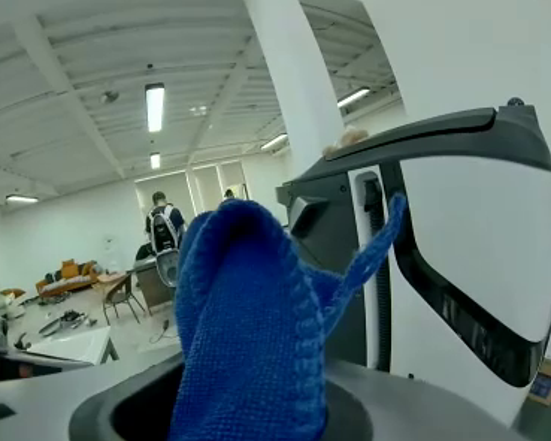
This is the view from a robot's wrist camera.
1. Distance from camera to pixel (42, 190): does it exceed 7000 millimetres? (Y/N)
N
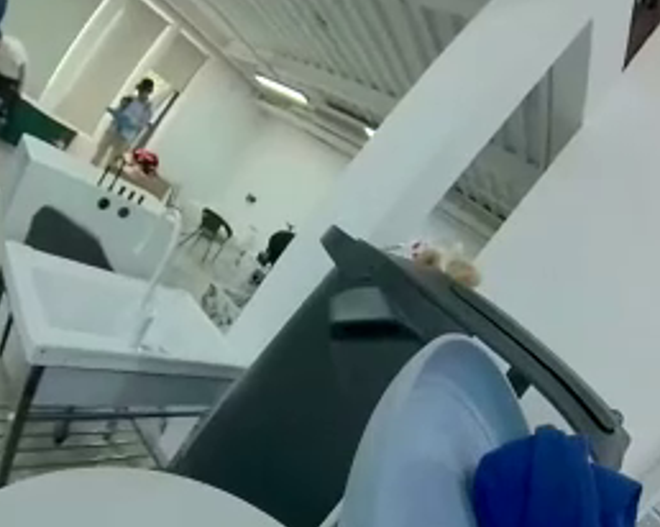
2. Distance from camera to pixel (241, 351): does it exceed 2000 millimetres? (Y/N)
N
